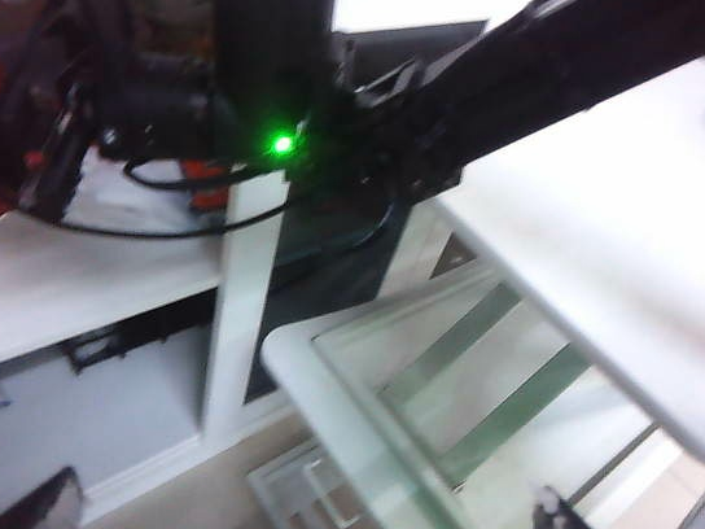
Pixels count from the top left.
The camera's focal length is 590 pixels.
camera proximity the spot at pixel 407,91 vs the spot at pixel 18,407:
the spot at pixel 407,91
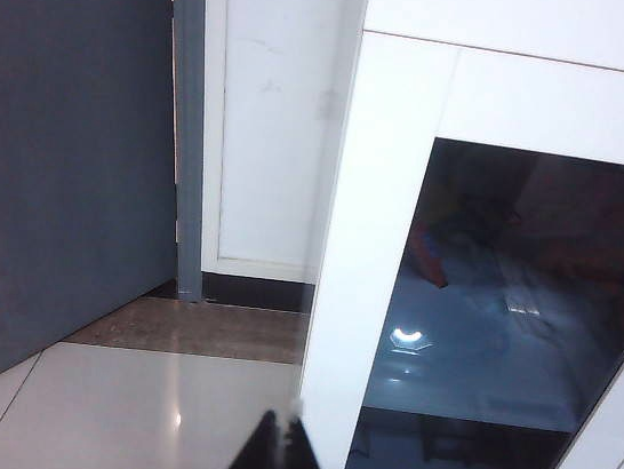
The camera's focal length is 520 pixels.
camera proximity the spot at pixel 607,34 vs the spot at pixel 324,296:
the spot at pixel 607,34
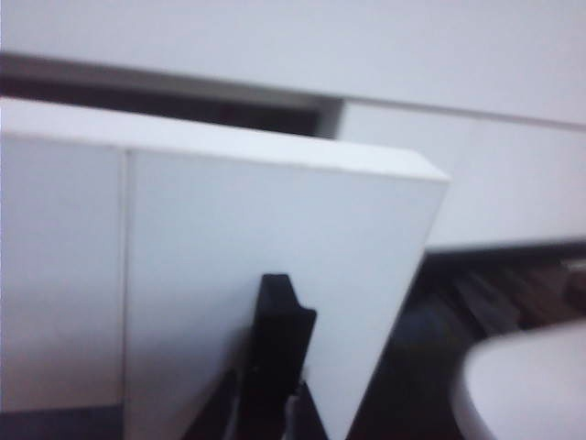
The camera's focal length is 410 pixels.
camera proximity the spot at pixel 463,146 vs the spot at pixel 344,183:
the spot at pixel 344,183
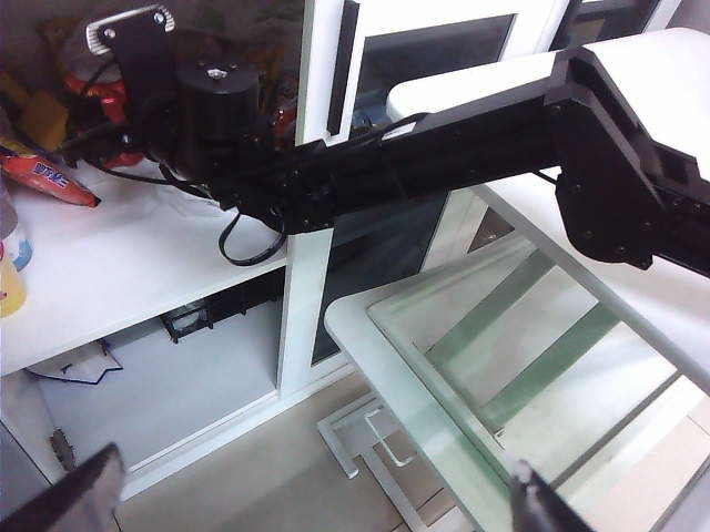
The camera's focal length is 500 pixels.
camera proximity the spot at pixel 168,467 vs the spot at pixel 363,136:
the spot at pixel 363,136
